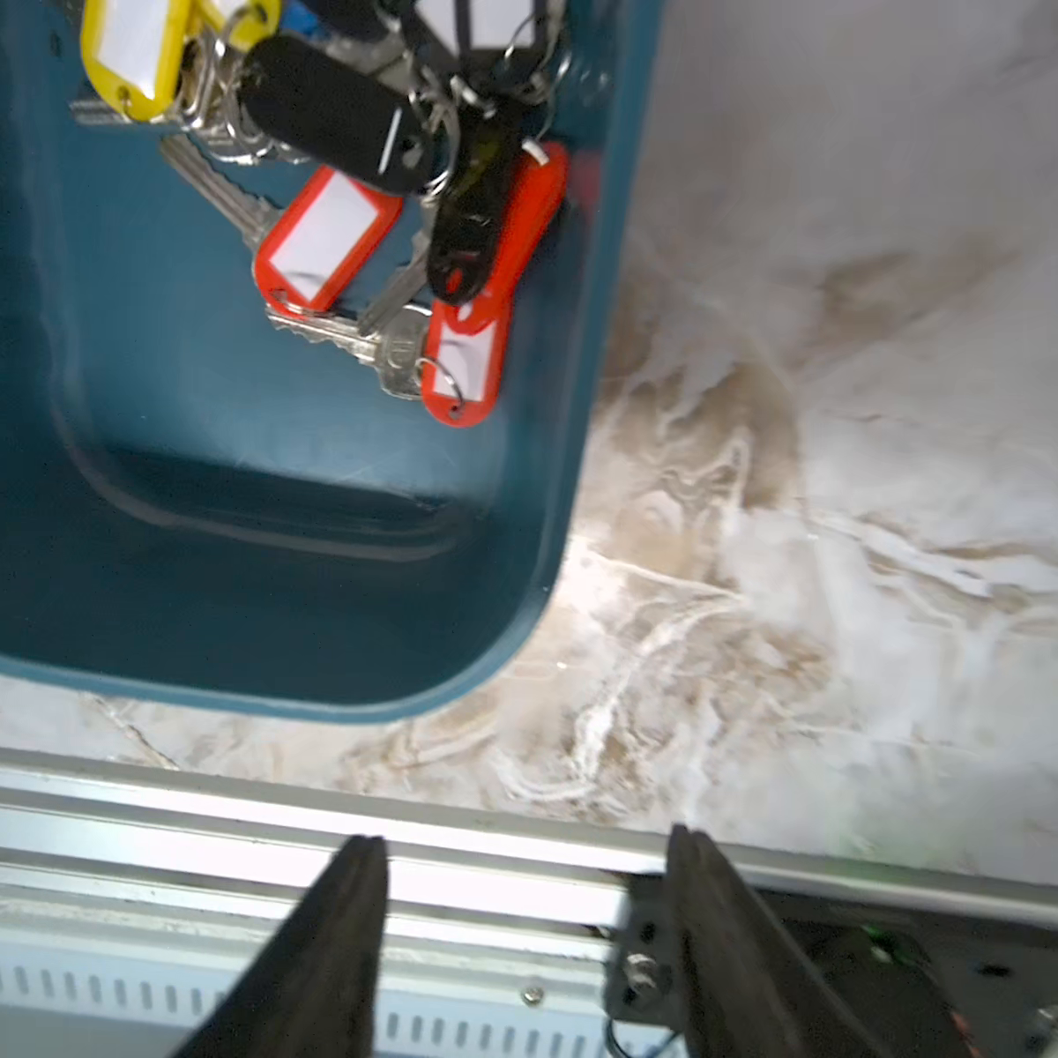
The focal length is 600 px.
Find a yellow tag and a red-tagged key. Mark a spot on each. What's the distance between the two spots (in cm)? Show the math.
Yellow tag: at (128, 85), depth ≈ 14.7 cm
Red-tagged key: at (340, 218), depth ≈ 16.1 cm
Offset in the image plane ≈ 5.4 cm
Depth offset = 16.1 - 14.7 = 1.4 cm
Straight-line distance = sqrt(offset in the image plane^2 + depth offset^2) = sqrt(5.4^2 + 1.4^2) = 5.6 cm
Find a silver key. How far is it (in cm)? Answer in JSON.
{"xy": [252, 214], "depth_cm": 16.4}
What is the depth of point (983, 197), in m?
0.162
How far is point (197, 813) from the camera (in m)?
0.234
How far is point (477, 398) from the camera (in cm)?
17.2
